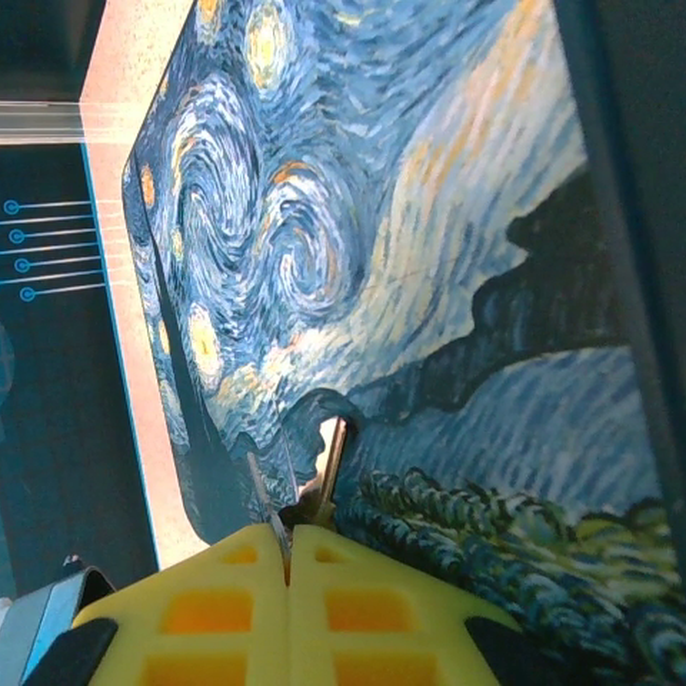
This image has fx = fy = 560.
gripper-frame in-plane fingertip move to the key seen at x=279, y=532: 0.2 cm to the left / 0.8 cm up
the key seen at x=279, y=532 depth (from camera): 8.7 cm
